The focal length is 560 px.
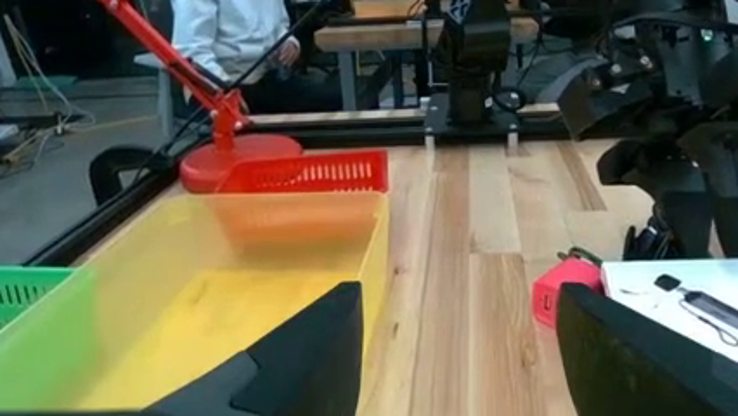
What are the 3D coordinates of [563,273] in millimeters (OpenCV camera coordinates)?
(131, 44, 367)

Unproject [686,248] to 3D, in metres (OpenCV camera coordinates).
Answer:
(0.213, 0.027, 0.358)

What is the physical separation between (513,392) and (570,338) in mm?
244

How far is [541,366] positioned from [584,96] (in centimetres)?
17.0

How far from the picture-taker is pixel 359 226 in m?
0.455

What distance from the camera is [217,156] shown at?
698 mm

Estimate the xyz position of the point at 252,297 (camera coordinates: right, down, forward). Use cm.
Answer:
(-9.0, 6.9, 44.4)

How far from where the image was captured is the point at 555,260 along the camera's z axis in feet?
1.468

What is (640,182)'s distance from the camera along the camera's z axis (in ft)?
1.274

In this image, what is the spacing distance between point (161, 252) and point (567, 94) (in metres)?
0.322

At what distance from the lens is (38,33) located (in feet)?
15.261

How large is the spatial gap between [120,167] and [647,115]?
0.586 metres

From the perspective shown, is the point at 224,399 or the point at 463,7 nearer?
the point at 224,399

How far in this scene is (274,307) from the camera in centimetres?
42.8

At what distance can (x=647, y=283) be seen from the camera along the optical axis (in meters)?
0.327

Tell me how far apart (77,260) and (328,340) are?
0.526m

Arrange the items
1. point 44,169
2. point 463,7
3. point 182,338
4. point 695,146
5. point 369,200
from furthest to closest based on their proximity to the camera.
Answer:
point 44,169, point 463,7, point 369,200, point 182,338, point 695,146

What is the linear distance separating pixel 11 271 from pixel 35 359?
0.091m

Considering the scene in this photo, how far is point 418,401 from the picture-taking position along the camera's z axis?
0.322 m

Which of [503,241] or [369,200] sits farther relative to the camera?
[503,241]

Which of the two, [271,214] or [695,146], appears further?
[271,214]

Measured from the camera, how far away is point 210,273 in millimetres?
482

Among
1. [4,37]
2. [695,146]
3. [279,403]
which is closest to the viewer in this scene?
[279,403]
